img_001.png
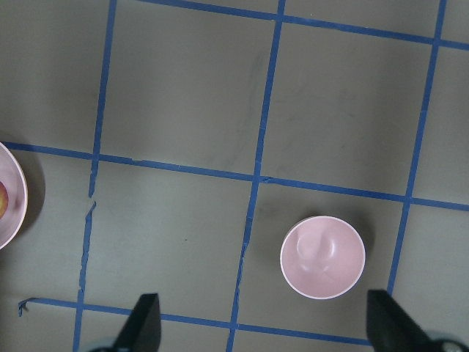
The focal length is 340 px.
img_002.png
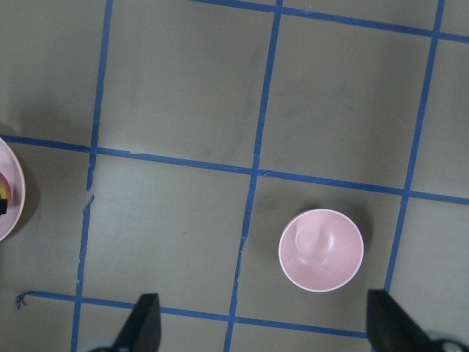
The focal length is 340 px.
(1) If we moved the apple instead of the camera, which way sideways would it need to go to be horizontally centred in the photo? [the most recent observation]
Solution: right
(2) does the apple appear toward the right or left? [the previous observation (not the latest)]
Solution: left
